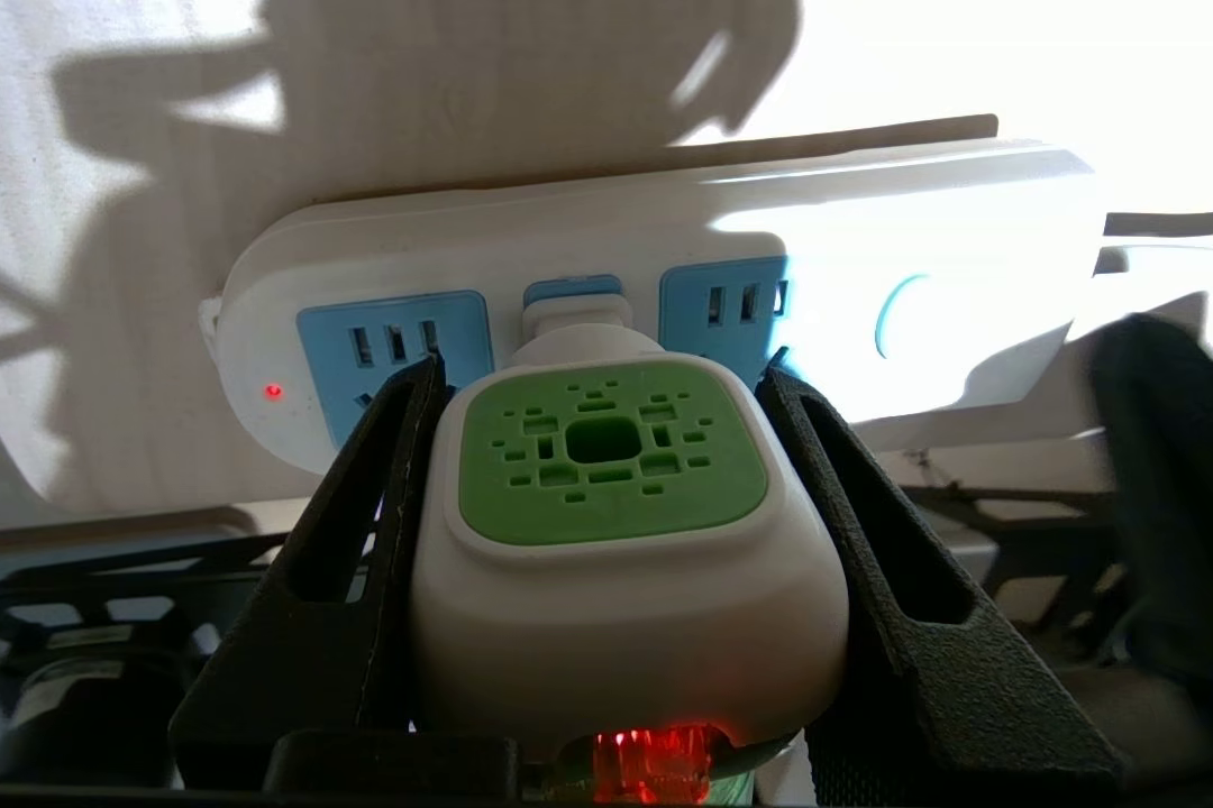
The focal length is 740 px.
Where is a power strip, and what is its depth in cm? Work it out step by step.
Position in the image: (891, 262)
Endpoints: (214, 348), (1093, 263)
Size in pixels = sqrt((1093 - 214)^2 + (348 - 263)^2) = 883 px
Real size: about 18.6 cm
Distance from the camera = focal length * real size / size in pixels = 740 * 18.6 / 883 = 15.6 cm
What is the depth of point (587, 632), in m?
0.071
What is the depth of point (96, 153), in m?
0.148
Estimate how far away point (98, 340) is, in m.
0.172
